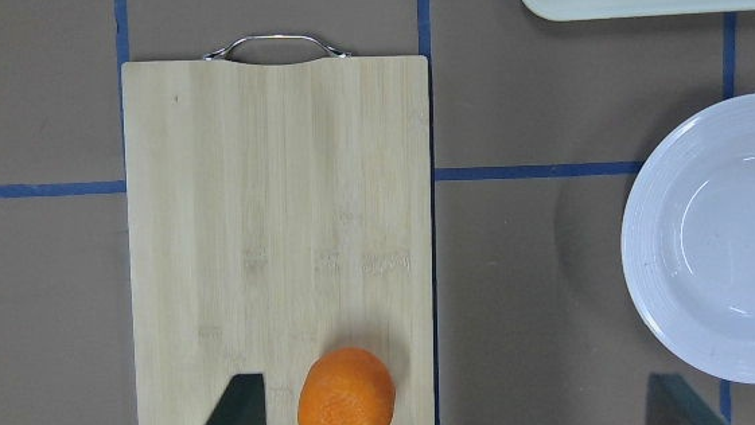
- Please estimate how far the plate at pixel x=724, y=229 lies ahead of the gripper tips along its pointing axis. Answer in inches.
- Around 13.4 in to go.
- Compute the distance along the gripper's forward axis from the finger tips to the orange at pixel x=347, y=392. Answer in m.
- 0.278 m.
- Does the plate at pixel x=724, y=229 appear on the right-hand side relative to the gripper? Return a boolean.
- True
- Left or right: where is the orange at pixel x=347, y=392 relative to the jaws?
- Hmm, left.
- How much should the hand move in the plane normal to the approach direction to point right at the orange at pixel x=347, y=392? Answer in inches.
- You'd move 2.0 in to the left and 5.2 in down.
